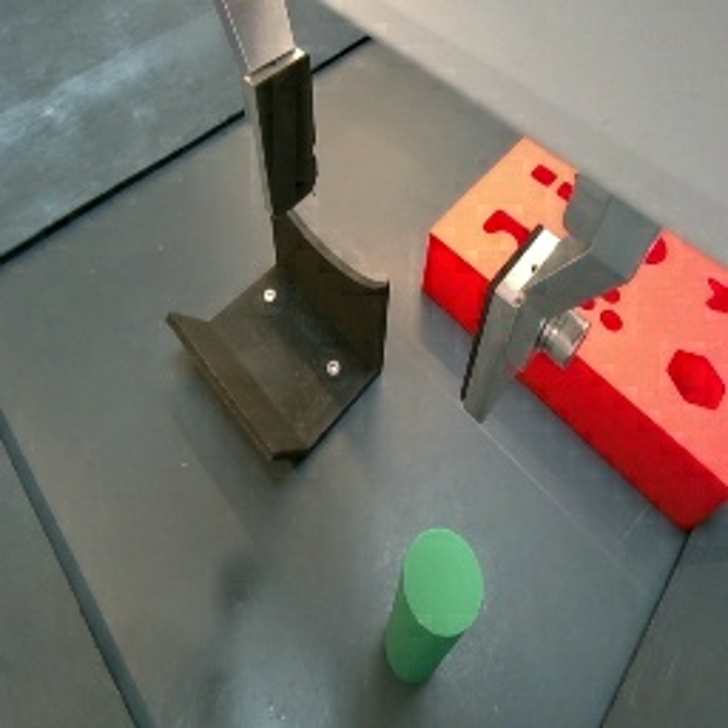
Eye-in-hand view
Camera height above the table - 11.2 in
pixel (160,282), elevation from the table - 0.0 in
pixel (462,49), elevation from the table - 9.7 in
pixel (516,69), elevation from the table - 9.8 in
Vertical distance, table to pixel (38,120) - 2.0 in
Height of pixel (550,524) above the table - 0.0 in
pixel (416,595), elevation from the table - 3.9 in
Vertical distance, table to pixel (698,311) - 2.0 in
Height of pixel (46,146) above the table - 1.5 in
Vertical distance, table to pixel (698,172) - 9.8 in
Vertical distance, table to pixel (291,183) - 6.8 in
